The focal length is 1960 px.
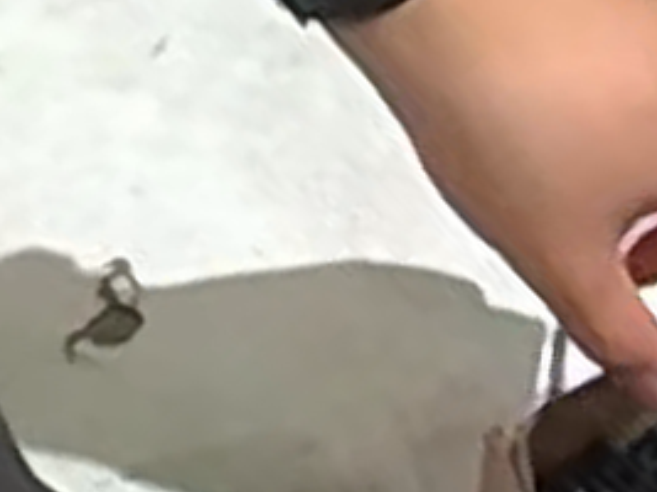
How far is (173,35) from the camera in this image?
0.661m

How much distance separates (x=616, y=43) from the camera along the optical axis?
0.441 metres

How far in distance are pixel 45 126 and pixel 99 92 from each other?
0.022m

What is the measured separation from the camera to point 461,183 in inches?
18.06

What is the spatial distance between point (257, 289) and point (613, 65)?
19.8cm

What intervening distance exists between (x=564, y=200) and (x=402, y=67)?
4.9cm

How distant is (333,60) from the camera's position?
2.167ft

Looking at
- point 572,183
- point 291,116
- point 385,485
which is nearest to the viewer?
point 572,183

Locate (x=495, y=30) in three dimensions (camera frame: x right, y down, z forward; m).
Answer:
(0.036, -0.047, 0.424)

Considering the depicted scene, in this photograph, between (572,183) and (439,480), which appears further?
(439,480)

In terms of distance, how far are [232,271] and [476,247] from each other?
0.076 meters

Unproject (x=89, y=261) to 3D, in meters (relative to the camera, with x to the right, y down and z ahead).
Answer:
(-0.074, 0.005, 0.609)

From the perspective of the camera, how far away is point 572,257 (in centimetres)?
46.2

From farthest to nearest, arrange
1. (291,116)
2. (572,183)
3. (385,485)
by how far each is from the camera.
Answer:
(291,116) > (385,485) > (572,183)

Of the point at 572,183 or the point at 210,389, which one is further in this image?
the point at 210,389

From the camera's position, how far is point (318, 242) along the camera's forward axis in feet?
2.020

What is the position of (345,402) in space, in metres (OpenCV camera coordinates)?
(0.005, 0.047, 0.587)

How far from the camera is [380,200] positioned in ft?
2.049

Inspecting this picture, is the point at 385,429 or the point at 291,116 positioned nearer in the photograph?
the point at 385,429

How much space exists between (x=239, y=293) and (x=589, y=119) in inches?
7.70

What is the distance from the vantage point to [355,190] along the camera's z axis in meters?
0.627

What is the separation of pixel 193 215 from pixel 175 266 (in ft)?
0.065

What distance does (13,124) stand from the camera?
63.3 cm
